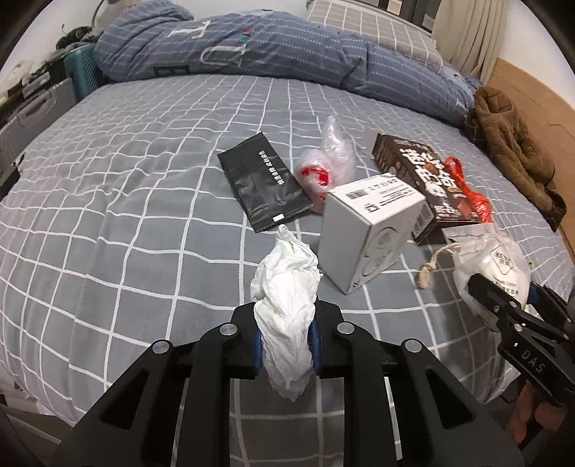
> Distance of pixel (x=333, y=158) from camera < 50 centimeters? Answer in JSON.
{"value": true}
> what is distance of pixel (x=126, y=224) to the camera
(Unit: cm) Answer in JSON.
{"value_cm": 16.4}
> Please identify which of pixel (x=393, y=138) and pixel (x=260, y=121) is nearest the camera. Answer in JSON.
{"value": "pixel (x=393, y=138)"}
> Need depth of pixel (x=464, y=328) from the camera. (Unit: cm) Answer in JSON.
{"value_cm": 13.7}
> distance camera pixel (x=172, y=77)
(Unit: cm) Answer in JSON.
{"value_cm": 55.8}
